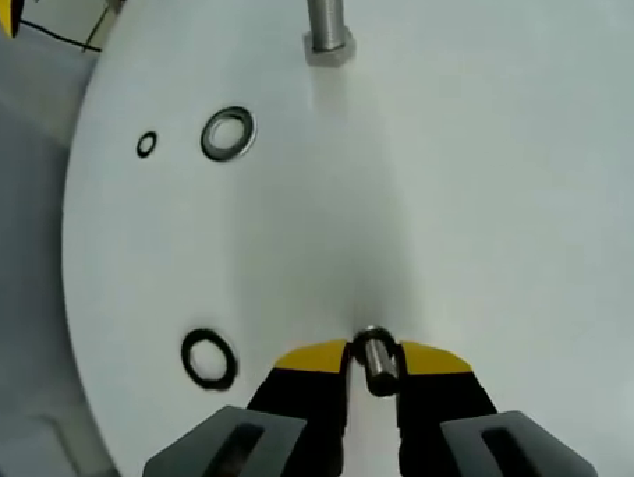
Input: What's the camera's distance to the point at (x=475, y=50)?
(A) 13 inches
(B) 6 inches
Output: B
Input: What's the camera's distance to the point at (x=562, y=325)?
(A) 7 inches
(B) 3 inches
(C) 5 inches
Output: C
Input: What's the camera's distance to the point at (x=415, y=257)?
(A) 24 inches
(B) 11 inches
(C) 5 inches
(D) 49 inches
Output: C
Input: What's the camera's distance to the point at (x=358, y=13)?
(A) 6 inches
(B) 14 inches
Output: A
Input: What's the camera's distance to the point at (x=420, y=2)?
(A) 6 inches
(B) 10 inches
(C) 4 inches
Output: A
